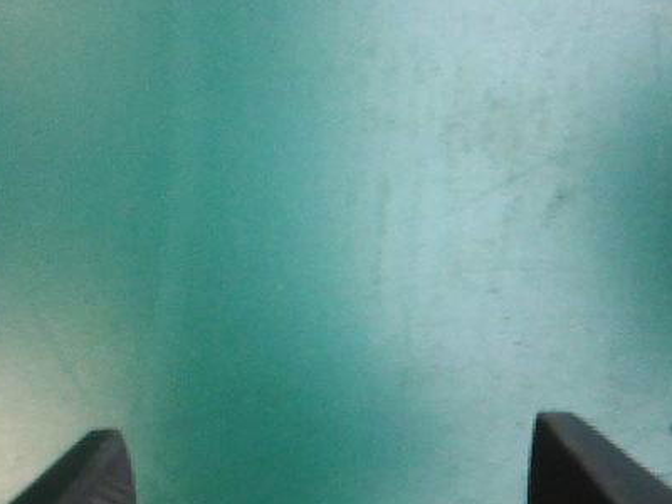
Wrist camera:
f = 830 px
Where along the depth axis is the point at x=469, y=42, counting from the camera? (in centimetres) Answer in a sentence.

The camera is separated from the point at x=469, y=42 by 27.6 cm.

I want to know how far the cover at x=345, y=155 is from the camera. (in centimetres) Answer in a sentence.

The cover at x=345, y=155 sits 27.2 cm from the camera.

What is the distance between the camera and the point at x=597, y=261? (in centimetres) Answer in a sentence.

The camera sees the point at x=597, y=261 at a depth of 26.7 cm.

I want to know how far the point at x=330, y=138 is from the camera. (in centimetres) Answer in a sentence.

The distance from the camera to the point at x=330, y=138 is 27.2 cm.

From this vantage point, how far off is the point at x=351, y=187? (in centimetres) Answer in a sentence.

The camera sees the point at x=351, y=187 at a depth of 27.0 cm.

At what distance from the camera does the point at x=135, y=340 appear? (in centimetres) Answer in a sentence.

In camera coordinates, the point at x=135, y=340 has a depth of 26.4 cm.

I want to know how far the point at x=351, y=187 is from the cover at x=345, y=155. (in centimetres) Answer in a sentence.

The Euclidean distance from the point at x=351, y=187 to the cover at x=345, y=155 measures 1.1 cm.

